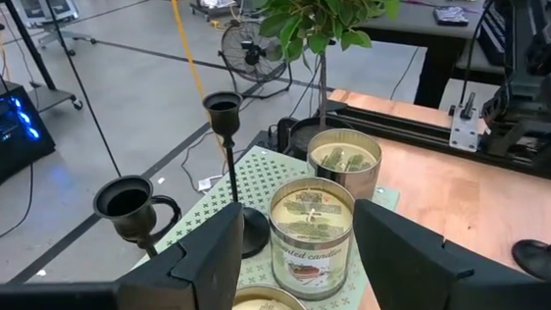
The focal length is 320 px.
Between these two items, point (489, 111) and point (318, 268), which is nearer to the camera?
point (318, 268)

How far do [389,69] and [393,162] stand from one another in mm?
2435

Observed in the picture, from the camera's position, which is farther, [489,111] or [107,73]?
[107,73]

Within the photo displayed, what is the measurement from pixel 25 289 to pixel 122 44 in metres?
4.38

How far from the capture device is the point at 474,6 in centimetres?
99.5

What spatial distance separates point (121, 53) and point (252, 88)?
181.9cm

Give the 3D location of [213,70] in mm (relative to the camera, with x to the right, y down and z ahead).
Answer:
(-616, -837, 3116)

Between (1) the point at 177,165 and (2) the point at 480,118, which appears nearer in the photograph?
(2) the point at 480,118

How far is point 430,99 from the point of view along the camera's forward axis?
39.23 inches

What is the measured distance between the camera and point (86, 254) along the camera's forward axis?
4.921ft

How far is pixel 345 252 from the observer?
0.27 m

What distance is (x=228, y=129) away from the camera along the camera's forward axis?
0.26 m

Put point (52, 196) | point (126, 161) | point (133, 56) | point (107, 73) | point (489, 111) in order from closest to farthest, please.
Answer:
point (489, 111) → point (52, 196) → point (126, 161) → point (107, 73) → point (133, 56)

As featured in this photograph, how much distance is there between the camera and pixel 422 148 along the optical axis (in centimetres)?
69.0

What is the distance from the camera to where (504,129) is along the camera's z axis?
60.2 cm

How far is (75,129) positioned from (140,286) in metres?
2.80

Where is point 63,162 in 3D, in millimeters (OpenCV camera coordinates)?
(-1418, 49, 2060)

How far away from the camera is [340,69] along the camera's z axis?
9.451 ft

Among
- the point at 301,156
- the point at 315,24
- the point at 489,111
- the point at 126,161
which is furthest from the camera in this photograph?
the point at 126,161

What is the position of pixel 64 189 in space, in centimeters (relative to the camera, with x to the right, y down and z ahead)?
(-127.5, 21.0, 186.0)

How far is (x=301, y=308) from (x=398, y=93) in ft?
8.28

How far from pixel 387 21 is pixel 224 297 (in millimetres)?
1029

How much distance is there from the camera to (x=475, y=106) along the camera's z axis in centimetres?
77.3
